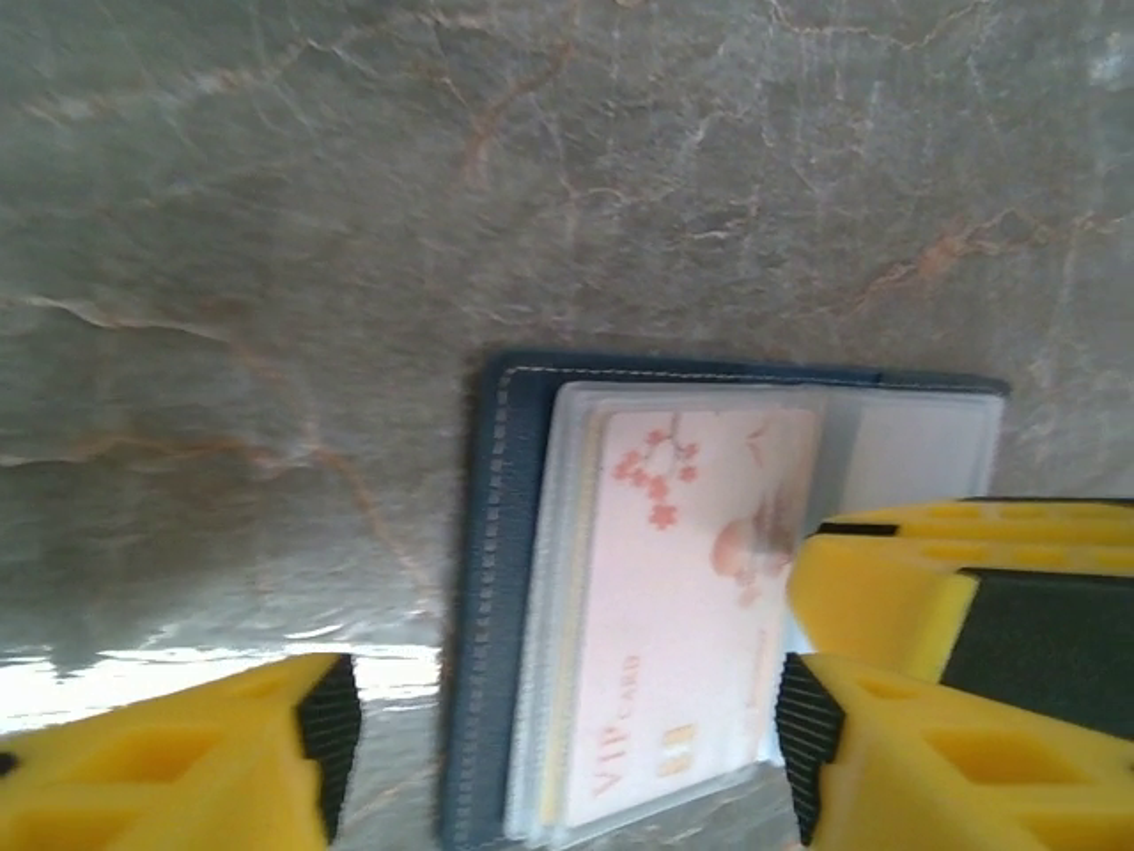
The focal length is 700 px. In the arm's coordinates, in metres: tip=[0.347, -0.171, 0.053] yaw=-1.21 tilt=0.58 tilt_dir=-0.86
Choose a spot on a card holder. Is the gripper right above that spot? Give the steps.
Card holder: pixel (521, 385)
Where the gripper would land: (461, 577)
Gap right in the picture ≈ 0.014 m
Gap up in the picture ≈ 0.033 m
Picture right, in the arm's axes = (cos(yaw), sin(yaw)) = (cos(-1.21), sin(-1.21)) = (0.353, -0.936)
Picture up, in the arm's axes = (-sin(yaw), cos(yaw)) = (0.936, 0.353)
Move = gap right × picture right + gap up × picture up = 0.014 × (0.353, -0.936) + 0.033 × (0.936, 0.353) = (0.036, -0.001) m
Goal = tip + move = (0.347, -0.171) + (0.036, -0.001) = (0.383, -0.172) m
Distance to move = √(0.036² + (-0.001)²) = 0.036 m
Lined up (within 0.02 m)? 0.036 ≥ 0.02, so no
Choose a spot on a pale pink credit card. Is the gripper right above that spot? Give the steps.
Pale pink credit card: pixel (702, 488)
Where the gripper would land: (461, 577)
Gap right in the picture ≈ 0.048 m
Gap up in the picture ≈ 0.009 m
Picture right, in the arm's axes = (cos(yaw), sin(yaw)) = (cos(-1.21), sin(-1.21)) = (0.353, -0.936)
Picture up, in the arm's axes = (-sin(yaw), cos(yaw)) = (0.936, 0.353)
Move = gap right × picture right + gap up × picture up = 0.048 × (0.353, -0.936) + 0.009 × (0.936, 0.353) = (0.025, -0.042) m
Goal = tip + move = (0.347, -0.171) + (0.025, -0.042) = (0.372, -0.213) m
Distance to move = √(0.025² + (-0.042)²) = 0.049 m
Lined up (within 0.02 m)? 0.049 ≥ 0.02, so no
